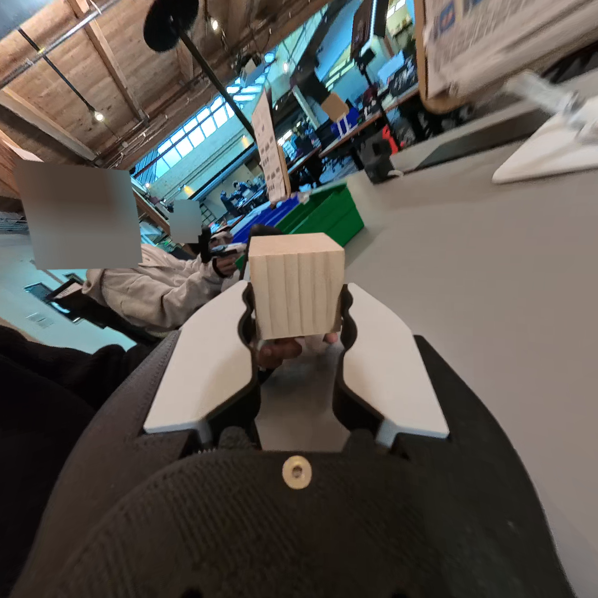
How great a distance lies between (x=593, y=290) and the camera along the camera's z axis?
0.187 metres

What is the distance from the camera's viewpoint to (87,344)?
3756 mm

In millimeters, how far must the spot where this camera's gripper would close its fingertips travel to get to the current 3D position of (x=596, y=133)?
416

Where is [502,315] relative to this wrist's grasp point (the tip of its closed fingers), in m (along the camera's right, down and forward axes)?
(0.177, 0.021, 0.071)

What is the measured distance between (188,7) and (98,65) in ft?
10.666

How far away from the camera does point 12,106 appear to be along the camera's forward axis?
2.748 metres

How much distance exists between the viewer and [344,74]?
4929 mm

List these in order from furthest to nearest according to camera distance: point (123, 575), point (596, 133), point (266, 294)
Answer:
point (596, 133) > point (266, 294) > point (123, 575)

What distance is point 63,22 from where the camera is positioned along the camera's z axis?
2.697 m

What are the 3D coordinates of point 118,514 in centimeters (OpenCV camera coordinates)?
(-3.2, 3.8, 4.4)

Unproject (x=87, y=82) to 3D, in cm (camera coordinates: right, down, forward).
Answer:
(-302.2, -309.7, 358.7)

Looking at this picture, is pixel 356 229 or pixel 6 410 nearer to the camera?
pixel 6 410

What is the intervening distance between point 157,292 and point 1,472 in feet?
2.809

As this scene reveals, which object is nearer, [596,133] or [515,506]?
[515,506]

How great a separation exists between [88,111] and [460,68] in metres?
5.837

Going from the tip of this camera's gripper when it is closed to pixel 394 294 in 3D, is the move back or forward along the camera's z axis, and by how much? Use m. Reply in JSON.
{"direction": "forward", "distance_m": 0.182}

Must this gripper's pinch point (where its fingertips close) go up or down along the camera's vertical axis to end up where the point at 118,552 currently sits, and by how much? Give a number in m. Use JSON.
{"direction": "down", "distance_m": 0.048}

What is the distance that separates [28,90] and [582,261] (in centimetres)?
518.1

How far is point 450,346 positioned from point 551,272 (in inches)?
4.16

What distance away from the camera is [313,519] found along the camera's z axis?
4.4 cm

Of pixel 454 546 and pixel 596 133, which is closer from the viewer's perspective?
pixel 454 546

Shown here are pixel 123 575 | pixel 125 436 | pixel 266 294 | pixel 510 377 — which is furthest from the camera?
pixel 510 377

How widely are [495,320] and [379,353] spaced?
0.195 meters

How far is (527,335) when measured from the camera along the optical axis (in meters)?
0.194

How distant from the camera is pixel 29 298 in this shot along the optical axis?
3561mm

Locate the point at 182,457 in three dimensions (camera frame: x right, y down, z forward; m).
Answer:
(-0.026, 0.036, 0.056)

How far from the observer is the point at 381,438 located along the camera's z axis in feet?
0.217
